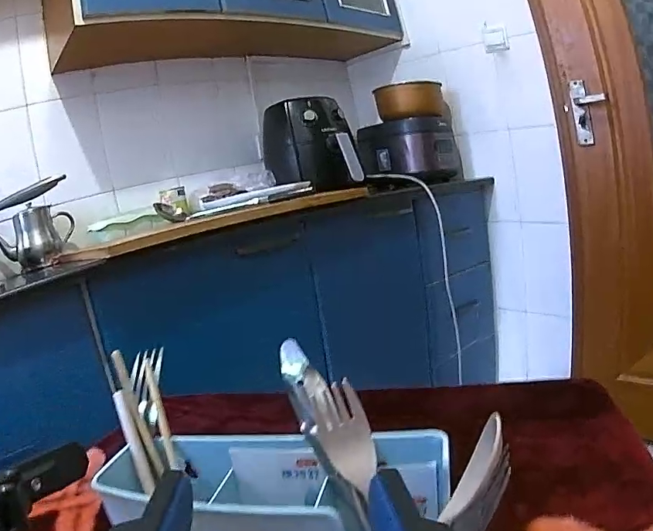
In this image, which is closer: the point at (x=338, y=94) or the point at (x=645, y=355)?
The point at (x=645, y=355).
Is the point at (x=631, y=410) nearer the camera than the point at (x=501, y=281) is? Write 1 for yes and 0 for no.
1
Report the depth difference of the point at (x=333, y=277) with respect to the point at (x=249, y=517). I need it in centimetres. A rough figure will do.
86 centimetres.
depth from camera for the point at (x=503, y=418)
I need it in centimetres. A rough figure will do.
41 centimetres.
